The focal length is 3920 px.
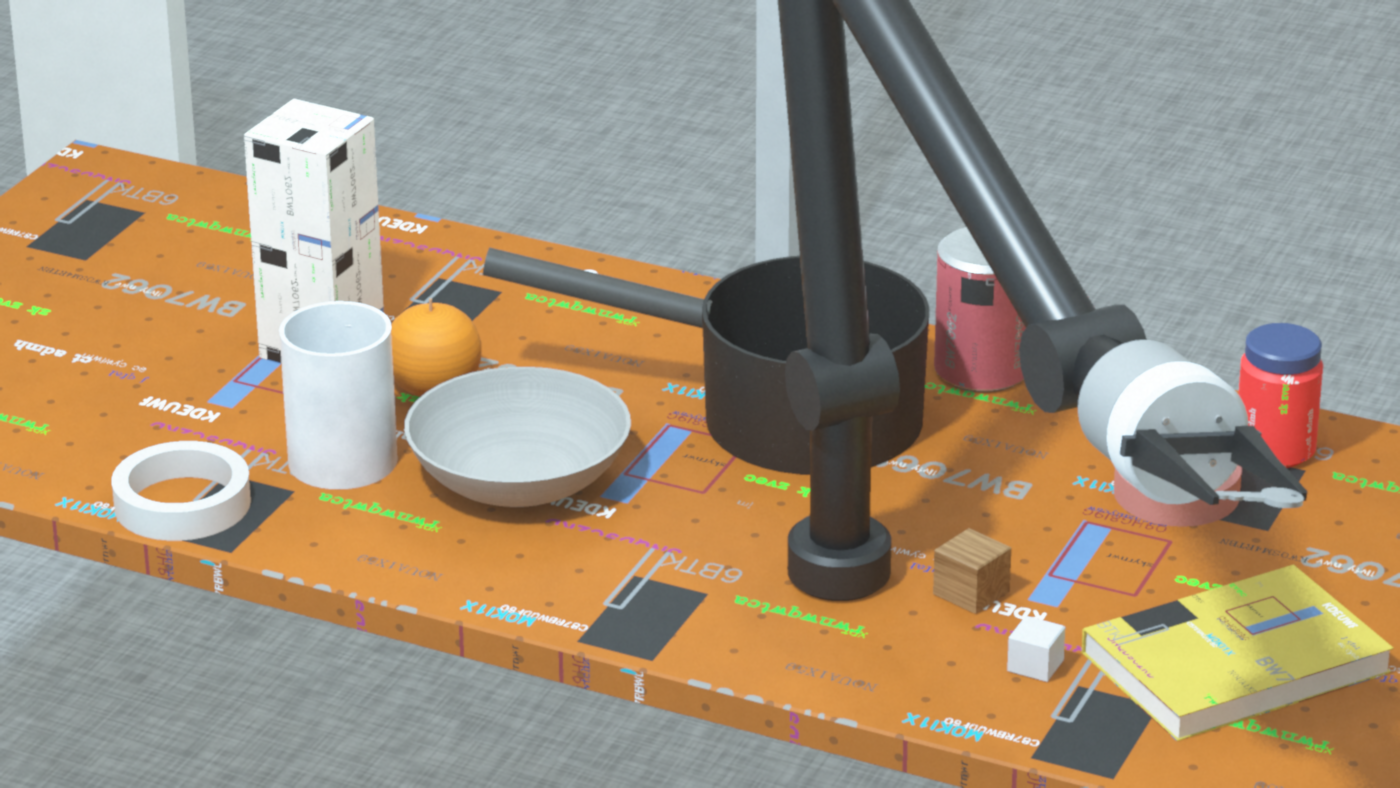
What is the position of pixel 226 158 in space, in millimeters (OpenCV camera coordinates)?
(-605, -301, 5009)

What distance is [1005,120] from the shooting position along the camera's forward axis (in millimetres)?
5095

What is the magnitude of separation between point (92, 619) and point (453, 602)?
1417 mm

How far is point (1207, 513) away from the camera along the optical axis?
2.834 meters

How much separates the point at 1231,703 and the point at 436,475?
606 mm

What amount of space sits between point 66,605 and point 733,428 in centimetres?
140.1

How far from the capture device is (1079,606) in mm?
2745

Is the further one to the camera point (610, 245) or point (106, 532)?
point (610, 245)

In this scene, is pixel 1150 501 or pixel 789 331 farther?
pixel 789 331

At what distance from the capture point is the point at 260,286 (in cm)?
301.7

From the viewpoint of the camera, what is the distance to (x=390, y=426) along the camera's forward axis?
9.474 ft

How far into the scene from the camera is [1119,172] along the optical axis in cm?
496.5

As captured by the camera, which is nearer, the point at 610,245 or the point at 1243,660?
the point at 1243,660

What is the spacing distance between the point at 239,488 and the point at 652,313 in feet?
1.110

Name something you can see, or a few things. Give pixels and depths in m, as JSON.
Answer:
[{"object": "block", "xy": [1036, 648], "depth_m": 2.654}]

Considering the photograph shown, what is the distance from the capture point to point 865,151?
5019 millimetres

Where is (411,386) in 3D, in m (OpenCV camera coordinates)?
(-0.219, -0.006, 2.971)

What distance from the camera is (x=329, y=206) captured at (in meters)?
2.949
